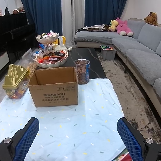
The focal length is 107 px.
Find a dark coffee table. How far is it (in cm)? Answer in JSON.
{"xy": [85, 53], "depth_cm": 113.9}
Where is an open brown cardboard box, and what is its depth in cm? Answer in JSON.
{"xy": [54, 87], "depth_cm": 47.1}
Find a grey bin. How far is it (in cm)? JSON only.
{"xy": [107, 52], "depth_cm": 182.8}
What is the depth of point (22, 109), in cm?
53.3
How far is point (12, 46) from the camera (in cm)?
173.4
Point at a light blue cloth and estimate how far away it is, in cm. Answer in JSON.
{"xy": [63, 129], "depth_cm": 44.9}
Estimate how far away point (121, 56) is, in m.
1.63
